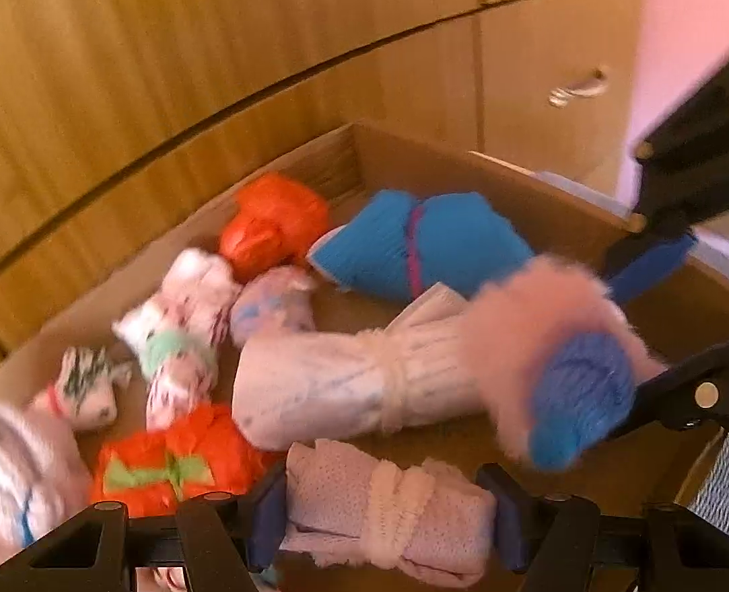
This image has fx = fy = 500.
Give me the depth of the pale pink dotted roll seen at (392,524). [millimeters] Number only.
Answer:
116
Please give distance of the open cardboard box seen at (419,147) from the toy seen at (561,360). [millimeters] Number only.
Answer:
147
Looking at this photo, is the toy seen at (561,360) or the long pale roll seen at (352,380) farther from where the picture was taken?
Answer:
long pale roll
Order the spot at (42,506) and the spot at (505,112) by distance to the camera: which is closest?
Answer:
spot at (42,506)
From the camera's point of view, which is nearer: the open cardboard box seen at (419,147) or the spot at (19,578)?
Answer:
spot at (19,578)
Where along the depth axis is the spot at (50,441), counting from the camera in millimeters? Number only.
Answer:
153
The spot at (582,91) to the long pale roll seen at (352,380), how far in millimeters? Number only.
Answer:
410
